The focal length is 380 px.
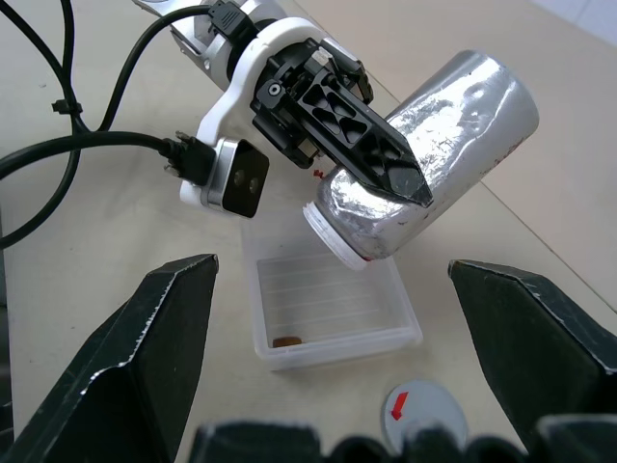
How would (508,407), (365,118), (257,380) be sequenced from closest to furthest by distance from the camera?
(508,407), (365,118), (257,380)

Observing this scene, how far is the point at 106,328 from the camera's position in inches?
2.50

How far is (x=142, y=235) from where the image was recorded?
0.916 feet

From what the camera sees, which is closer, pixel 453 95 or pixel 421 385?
pixel 453 95

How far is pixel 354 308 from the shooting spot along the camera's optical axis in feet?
0.858

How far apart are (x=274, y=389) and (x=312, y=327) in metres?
0.046

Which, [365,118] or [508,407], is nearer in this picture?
[508,407]

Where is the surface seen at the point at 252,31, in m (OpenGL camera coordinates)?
(-0.024, 0.098, -0.187)

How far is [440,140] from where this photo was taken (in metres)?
0.161

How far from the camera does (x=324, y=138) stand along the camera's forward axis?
16.5cm

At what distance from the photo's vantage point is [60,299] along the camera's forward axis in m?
0.247

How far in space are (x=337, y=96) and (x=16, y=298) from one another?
0.781ft

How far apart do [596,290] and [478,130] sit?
0.753 feet

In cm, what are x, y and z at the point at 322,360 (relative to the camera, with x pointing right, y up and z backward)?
(1.3, -8.1, -23.5)

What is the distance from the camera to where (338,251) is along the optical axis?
0.571 feet

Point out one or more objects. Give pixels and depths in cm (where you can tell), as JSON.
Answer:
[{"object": "lid", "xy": [423, 416]}, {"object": "box", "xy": [333, 313], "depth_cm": 25.7}, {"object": "jar", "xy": [423, 165], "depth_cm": 16.0}]

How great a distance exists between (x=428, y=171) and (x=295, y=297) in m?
0.137

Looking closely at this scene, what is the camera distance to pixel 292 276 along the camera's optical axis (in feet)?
0.890
